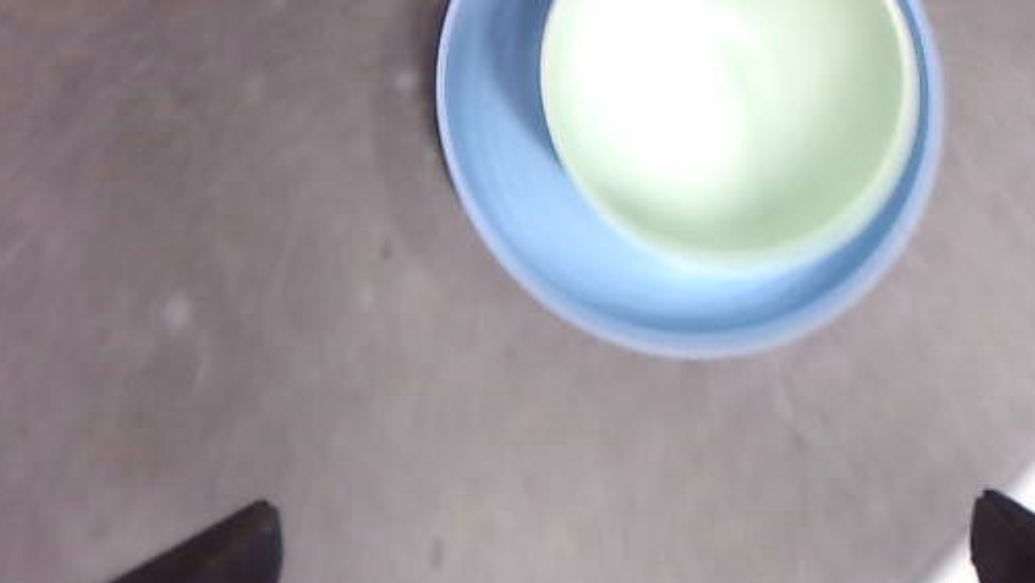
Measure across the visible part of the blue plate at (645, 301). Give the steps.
Actual size ≈ 20.2 cm
Edge pixels: (437, 99), (939, 99)
Size in the image = 939 − 437 = 502 px
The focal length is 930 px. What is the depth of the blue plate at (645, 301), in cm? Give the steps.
Distance from the camera = focal length × actual size / size in the image = 930 × 20.2 / 502 = 37.4 cm
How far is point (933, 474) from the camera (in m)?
0.40
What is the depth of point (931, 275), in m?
0.41
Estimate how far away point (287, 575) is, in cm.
36.0
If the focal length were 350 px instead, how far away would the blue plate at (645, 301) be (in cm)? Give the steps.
Distance from the camera = focal length × actual size / size in the image = 350 × 20.2 / 502 = 14.1 cm
